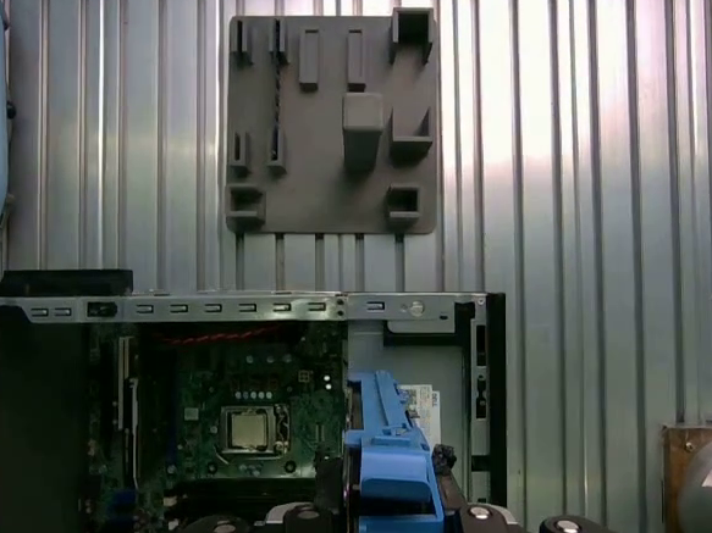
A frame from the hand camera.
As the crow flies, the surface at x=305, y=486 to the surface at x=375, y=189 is 0.29 m.
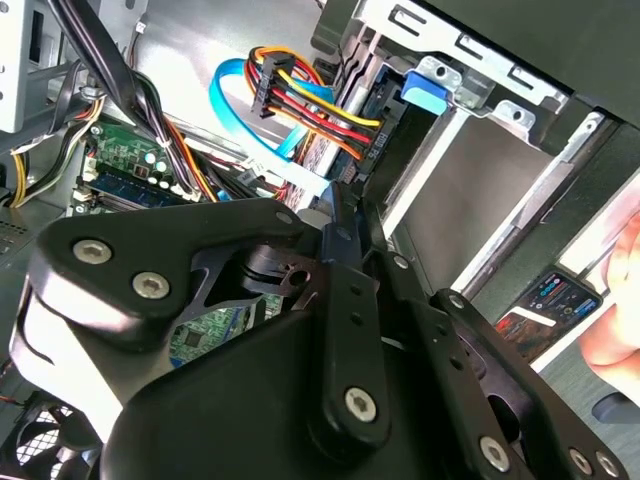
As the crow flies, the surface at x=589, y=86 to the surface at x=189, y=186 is 0.23 m.
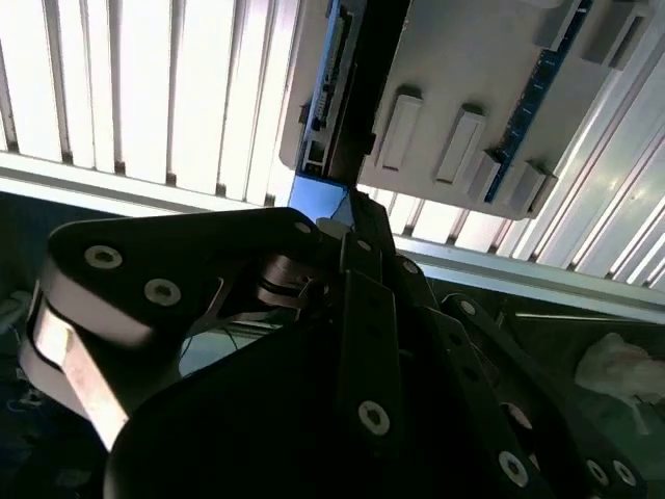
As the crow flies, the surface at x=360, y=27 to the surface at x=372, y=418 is 0.12 m.
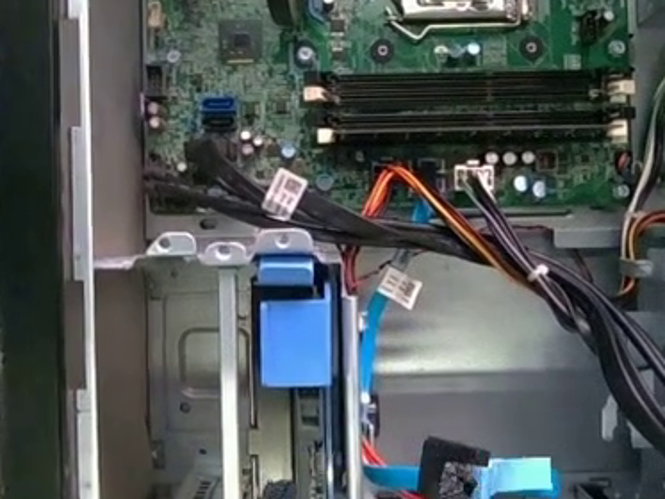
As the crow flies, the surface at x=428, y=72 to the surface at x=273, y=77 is 0.08 m.
